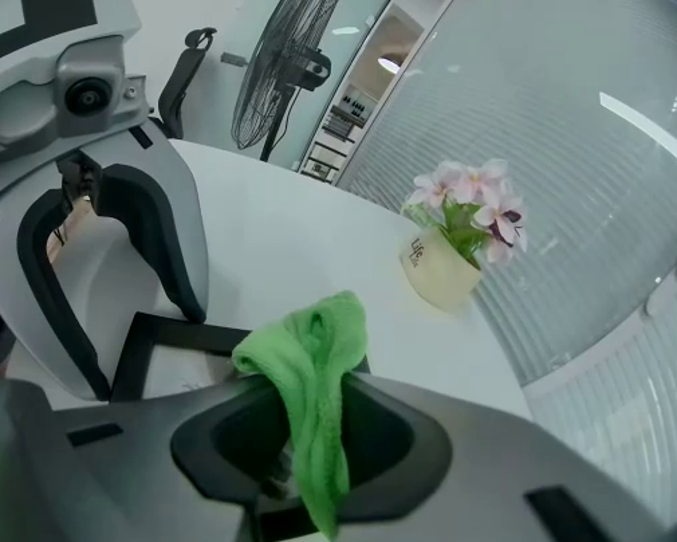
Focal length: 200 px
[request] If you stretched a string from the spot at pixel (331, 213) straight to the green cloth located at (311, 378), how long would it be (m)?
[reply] Around 0.260 m.
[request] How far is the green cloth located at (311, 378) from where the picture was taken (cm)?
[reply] 8.9 cm from the camera.
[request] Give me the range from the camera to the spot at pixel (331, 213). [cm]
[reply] It's about 30.7 cm away.
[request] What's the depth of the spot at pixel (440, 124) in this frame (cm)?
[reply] It's about 55.3 cm away.
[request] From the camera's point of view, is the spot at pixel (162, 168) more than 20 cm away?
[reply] no
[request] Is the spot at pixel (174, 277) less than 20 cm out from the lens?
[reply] yes
